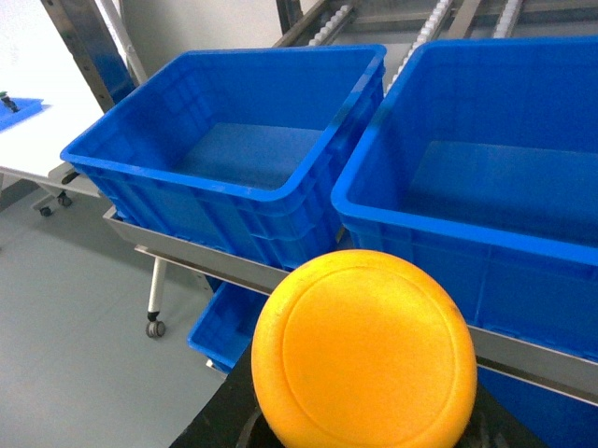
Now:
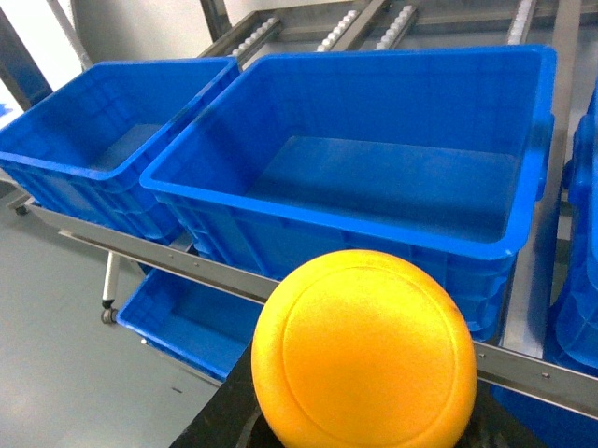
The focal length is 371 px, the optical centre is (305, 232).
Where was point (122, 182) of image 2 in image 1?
[286, 203]
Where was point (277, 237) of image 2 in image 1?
[554, 289]
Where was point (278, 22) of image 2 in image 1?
[352, 10]
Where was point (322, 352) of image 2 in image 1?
moved
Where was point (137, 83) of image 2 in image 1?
[233, 76]
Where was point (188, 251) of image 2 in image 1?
hidden
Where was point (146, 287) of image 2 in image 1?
[215, 306]
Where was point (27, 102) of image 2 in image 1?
[108, 97]
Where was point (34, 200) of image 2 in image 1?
[117, 213]
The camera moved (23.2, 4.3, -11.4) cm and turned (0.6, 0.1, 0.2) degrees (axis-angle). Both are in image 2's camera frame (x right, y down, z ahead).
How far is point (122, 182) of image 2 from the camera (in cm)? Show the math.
In image 1: (286, 203)
Lens distortion: small
With the camera's turn undone = (286, 203) rotated by (-0.6, -0.1, -0.2) degrees = (285, 207)
Disparity in x = 285 - 122 = 163 px
Pixels from centre = 285 - 305 = -20 px
Depth = (focal length · move right - pixels from centre · move ahead) / disparity = (371 · 23.2 - (-20) · (-11.4)) / 163 = (8607.2 - 228) / 163 = 8379.2 / 163 = 51.4 cm
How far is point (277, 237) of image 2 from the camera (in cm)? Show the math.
In image 1: (554, 289)
Lens distortion: small
With the camera's turn undone = (554, 289) rotated by (-0.6, -0.1, -0.2) degrees = (554, 292)
Disparity in x = 554 - 277 = 277 px
Pixels from centre = 554 - 305 = 249 px
Depth = (focal length · move right - pixels from centre · move ahead) / disparity = (371 · 23.2 - 249 · (-11.4)) / 277 = (8607.2 - (-2838.6)) / 277 = 11445.8 / 277 = 41.3 cm
